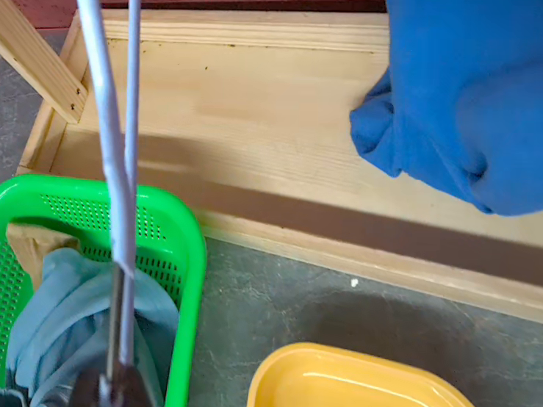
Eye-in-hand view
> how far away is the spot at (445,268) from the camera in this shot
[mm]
The spot at (445,268) sits 473 mm from the camera.
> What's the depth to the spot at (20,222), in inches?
The distance between the lens and the spot at (20,222) is 20.7 in.
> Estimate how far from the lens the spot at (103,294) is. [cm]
The distance from the camera to the spot at (103,294) is 48.9 cm.
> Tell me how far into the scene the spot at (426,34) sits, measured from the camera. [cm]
The camera sees the spot at (426,34) at a depth of 38.1 cm.
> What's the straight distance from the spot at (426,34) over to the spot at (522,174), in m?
Measured point to point, the spot at (426,34) and the spot at (522,174) are 0.115 m apart.
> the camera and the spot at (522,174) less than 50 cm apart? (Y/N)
Y.
